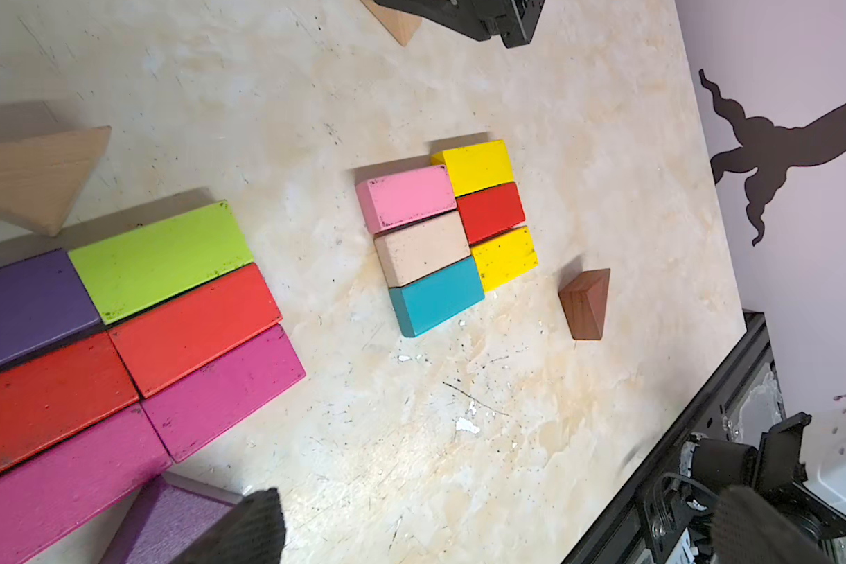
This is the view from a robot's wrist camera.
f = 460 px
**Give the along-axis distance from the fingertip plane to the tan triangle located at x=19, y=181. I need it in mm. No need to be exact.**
88

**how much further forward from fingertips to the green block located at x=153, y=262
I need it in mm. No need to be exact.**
108

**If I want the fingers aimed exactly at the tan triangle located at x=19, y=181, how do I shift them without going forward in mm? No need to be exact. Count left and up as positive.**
160, 38

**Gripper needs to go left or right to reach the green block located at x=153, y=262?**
left

